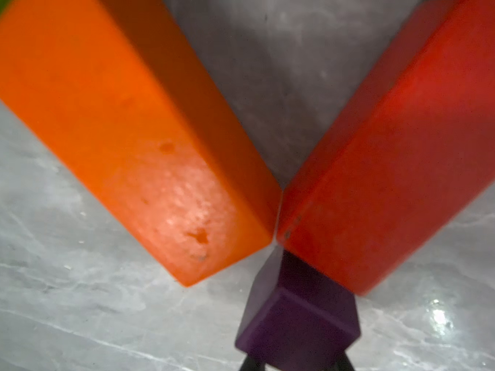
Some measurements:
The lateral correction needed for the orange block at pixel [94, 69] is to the left.
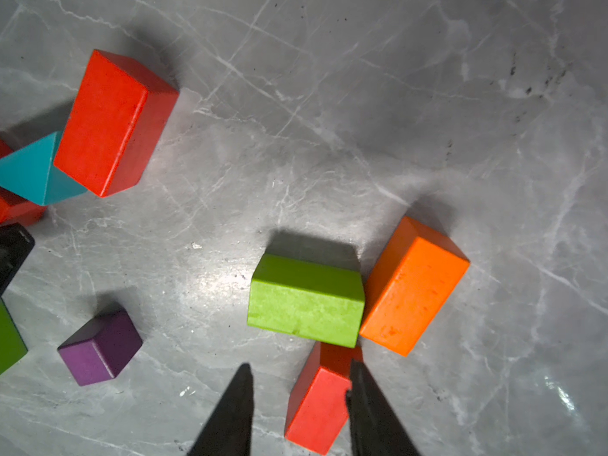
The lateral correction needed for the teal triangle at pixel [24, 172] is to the left.
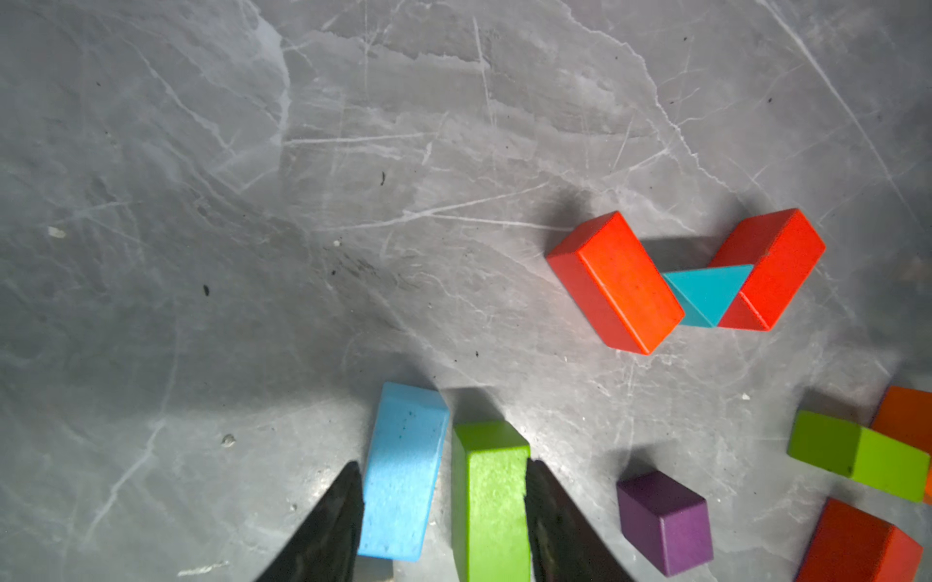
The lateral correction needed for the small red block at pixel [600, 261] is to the right.
